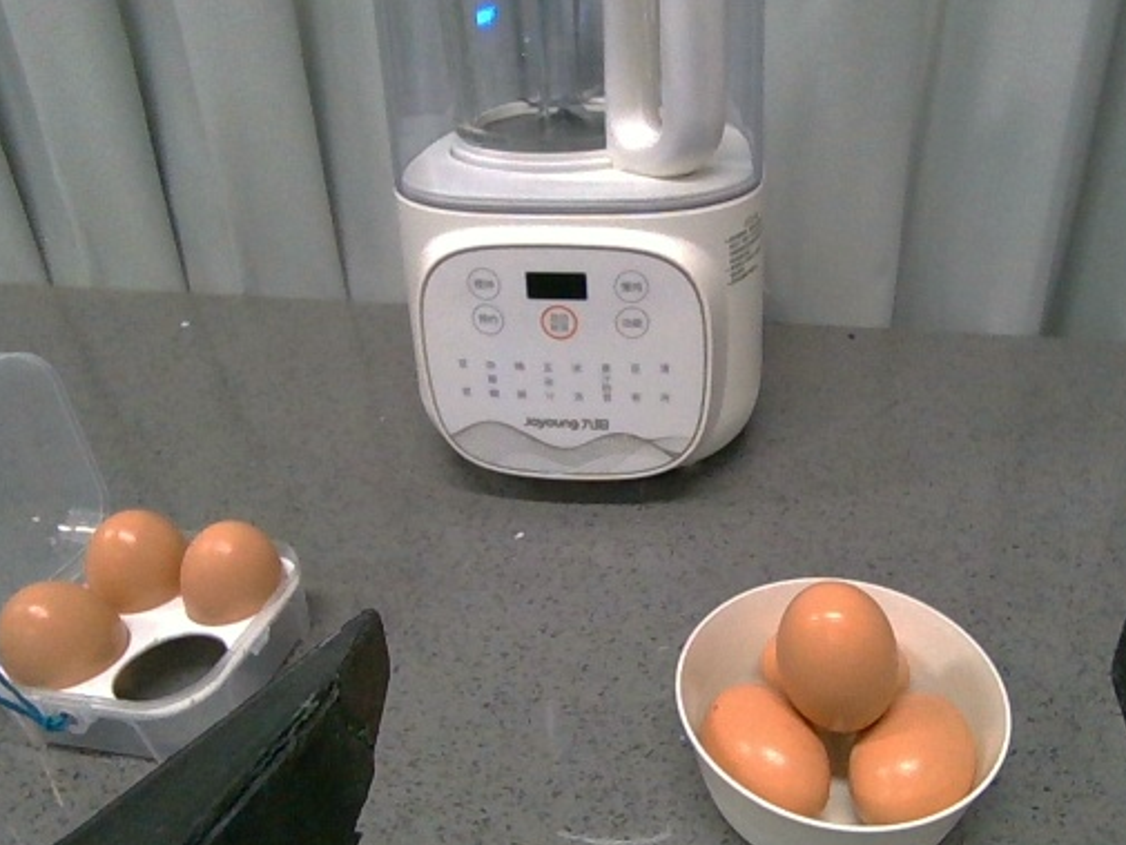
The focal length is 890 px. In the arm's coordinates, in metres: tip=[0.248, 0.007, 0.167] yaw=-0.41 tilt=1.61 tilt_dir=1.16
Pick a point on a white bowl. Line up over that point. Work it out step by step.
White bowl: pixel (839, 837)
Going straight down, the gripper lands: below the picture
Gap right in the picture: about 0.044 m
Gap up in the picture: about 0.111 m
Picture right, in the arm's axes = (cos(yaw), sin(yaw)) = (cos(-0.41), sin(-0.41)) = (0.917, -0.399)
Picture up, in the arm's axes = (-sin(yaw), cos(yaw)) = (0.399, 0.917)
Move = gap right * picture right + gap up * picture up = 0.044 * (0.917, -0.399) + 0.111 * (0.399, 0.917) = (0.085, 0.084) m
Goal = tip + move = (0.248, 0.007) + (0.085, 0.084) = (0.333, 0.091) m
Length of the move = sqrt(0.085^2 + 0.084^2) = 0.120 m
Lined up before the move (within 0.02 m)? 0.120 >= 0.02, so no
